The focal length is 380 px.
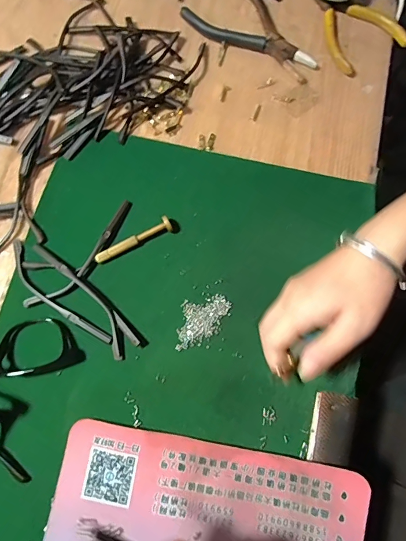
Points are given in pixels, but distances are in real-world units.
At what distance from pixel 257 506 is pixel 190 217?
24.9cm

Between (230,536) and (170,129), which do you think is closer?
(230,536)

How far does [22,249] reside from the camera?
348 millimetres

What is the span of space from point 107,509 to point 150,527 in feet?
0.120

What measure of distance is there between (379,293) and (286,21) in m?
0.332

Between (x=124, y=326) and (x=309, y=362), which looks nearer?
(x=309, y=362)

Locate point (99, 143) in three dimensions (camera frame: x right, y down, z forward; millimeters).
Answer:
(-104, -127, 375)

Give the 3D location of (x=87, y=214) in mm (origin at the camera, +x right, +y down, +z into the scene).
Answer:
(-111, -54, 361)

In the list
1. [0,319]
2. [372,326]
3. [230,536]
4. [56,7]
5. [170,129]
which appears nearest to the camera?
[372,326]

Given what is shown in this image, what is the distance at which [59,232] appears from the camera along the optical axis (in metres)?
0.355

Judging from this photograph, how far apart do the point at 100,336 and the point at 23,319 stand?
70 mm

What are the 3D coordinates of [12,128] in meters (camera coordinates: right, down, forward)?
(-0.190, -0.141, 0.375)

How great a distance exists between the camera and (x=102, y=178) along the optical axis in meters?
0.369

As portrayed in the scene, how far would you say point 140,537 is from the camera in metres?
0.287

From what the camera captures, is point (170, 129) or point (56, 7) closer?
point (170, 129)

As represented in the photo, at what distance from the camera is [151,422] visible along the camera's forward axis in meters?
0.309

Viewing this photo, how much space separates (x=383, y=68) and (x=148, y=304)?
0.352 metres

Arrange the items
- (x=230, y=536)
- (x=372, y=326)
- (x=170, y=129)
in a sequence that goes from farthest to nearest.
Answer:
1. (x=170, y=129)
2. (x=230, y=536)
3. (x=372, y=326)

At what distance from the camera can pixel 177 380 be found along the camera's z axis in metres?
0.321

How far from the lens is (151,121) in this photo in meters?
0.382

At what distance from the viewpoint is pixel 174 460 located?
0.991 ft

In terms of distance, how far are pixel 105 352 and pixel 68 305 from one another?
5.7cm

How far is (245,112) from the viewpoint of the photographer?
38.8cm
